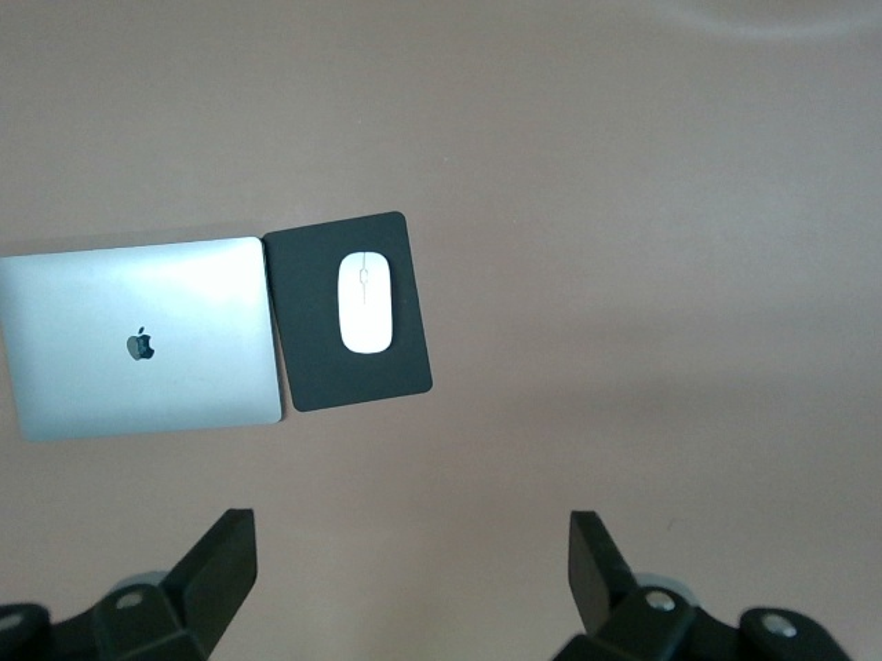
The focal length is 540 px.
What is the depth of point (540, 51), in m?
0.581
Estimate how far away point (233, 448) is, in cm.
62.5
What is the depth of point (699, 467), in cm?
63.6
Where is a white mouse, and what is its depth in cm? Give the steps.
Pixel: (363, 281)
Opposite edges: (362, 252), (367, 352)
Span in pixels = sqrt((367 - 362)**2 + (352 - 252)**2) = 100 px
True span ~ 11.2 cm
Distance = focal length * true span / span in pixels = 540 * 11.2 / 100 = 60.5 cm
